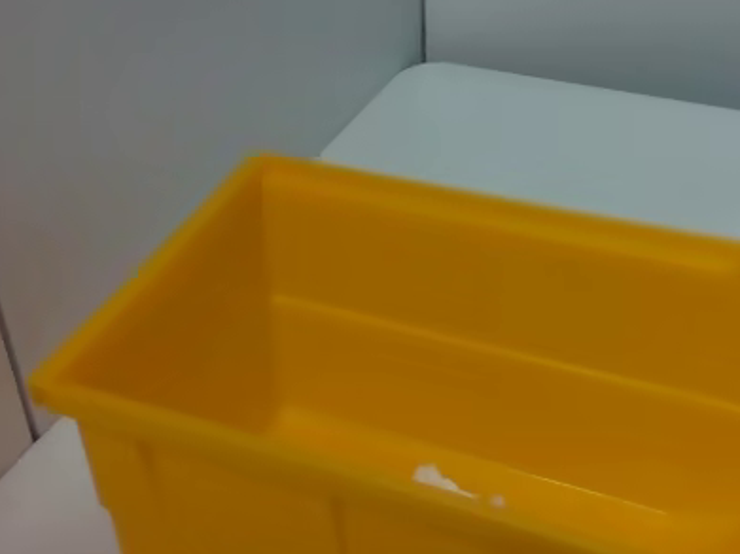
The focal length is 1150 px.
1. Can you see the yellow bin?
Yes
2. What's the depth to the point at (708, 70)? I need it in cm. Round it. Use a full sentence.
The distance between the camera and the point at (708, 70) comes out to 76 cm.
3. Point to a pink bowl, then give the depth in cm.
I can't tell, because I don't see any pink bowl.
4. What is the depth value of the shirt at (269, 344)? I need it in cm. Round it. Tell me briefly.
I can't spot any shirt.
5. Which one is closer up, the point at (267, 70) or the point at (687, 452)? Use a full sentence.
In the comparison between the point at (267, 70) and the point at (687, 452), the closer to the camera is the point at (687, 452).
